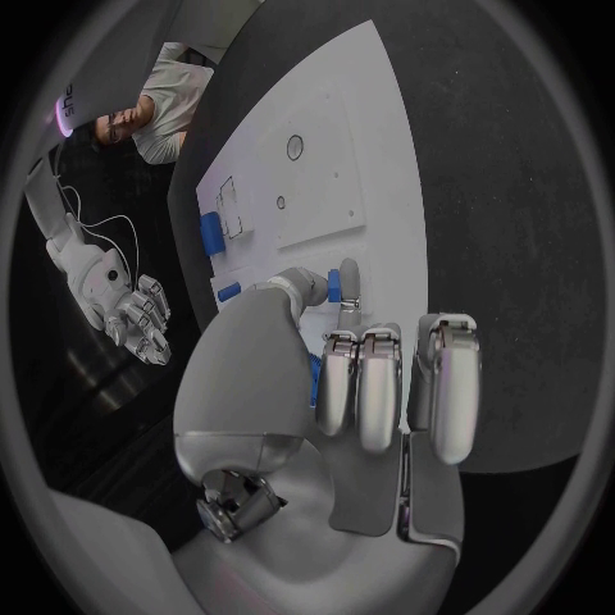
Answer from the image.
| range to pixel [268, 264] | 22 cm |
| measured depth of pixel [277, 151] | 16 cm |
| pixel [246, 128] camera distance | 17 cm |
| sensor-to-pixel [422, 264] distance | 12 cm |
